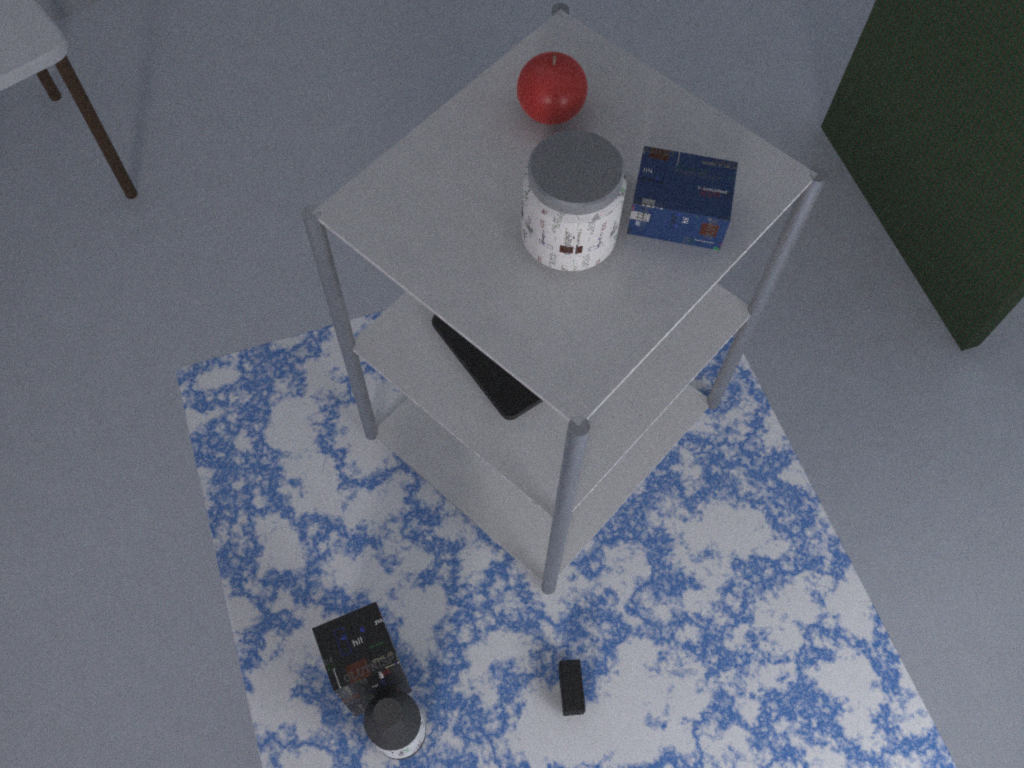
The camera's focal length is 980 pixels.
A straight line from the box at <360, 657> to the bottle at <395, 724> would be 8 centimeters long.
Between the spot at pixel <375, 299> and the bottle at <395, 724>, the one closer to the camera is the bottle at <395, 724>.
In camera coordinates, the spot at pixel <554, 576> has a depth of 117 centimeters.
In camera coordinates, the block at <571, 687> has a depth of 116 centimeters.
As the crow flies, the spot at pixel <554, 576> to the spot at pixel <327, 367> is 46 centimeters.
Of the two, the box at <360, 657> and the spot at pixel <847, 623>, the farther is the spot at pixel <847, 623>.
